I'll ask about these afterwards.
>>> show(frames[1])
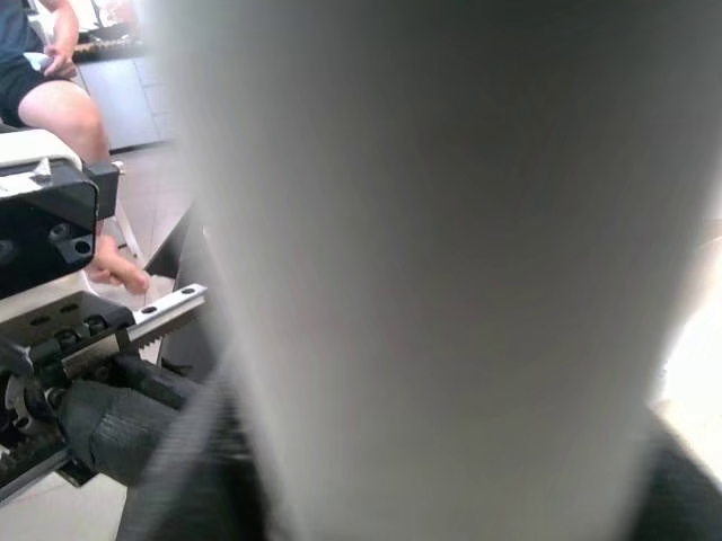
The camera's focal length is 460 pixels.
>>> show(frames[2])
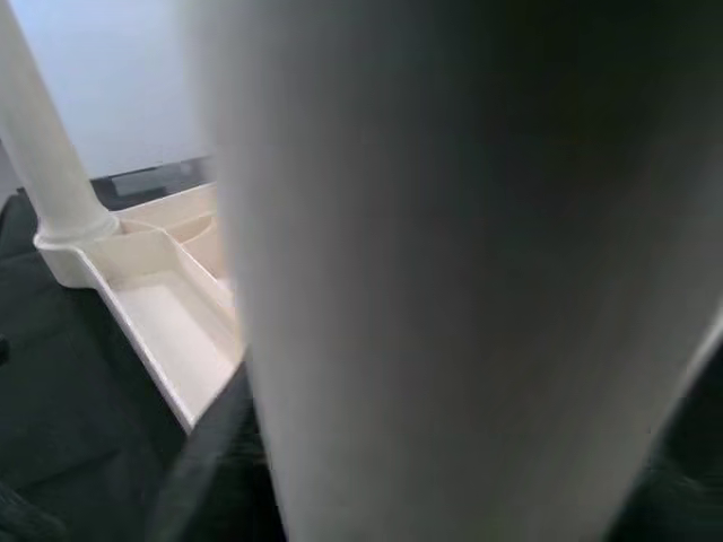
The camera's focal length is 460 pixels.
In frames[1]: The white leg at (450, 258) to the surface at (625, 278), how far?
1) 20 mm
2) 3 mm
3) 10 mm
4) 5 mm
1)
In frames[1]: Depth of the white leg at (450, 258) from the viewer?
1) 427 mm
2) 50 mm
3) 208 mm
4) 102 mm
2)
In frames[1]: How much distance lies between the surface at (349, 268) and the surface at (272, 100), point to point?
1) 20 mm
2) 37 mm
1)
